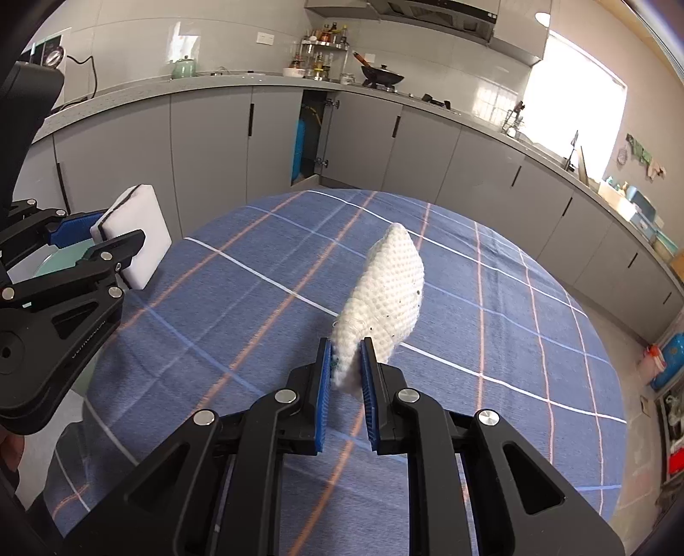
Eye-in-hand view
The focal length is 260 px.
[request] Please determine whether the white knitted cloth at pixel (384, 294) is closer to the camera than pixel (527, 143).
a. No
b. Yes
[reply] b
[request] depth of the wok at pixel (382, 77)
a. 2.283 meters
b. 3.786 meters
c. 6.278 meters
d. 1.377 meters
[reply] d
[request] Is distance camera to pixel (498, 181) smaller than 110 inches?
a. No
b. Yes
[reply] b
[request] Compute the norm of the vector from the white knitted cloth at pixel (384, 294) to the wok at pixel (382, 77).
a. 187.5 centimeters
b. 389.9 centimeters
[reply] a
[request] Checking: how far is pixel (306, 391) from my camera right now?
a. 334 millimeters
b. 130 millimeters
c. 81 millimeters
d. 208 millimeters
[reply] c
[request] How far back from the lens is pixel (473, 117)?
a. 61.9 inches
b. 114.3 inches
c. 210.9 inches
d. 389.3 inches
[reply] a
